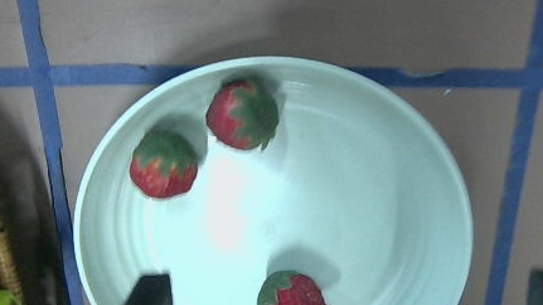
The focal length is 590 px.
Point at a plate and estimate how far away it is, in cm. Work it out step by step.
Position in the image: (353, 201)
Edge pixels: (74, 233), (471, 233)
Apparent size = 471 - 74 = 397 px
Actual size ≈ 19.1 cm
Depth = focal length · actual size / apparent size = 590 · 19.1 / 397 = 28.4 cm
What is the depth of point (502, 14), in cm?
26.9
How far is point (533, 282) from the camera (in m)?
0.14
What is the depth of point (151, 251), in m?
0.31
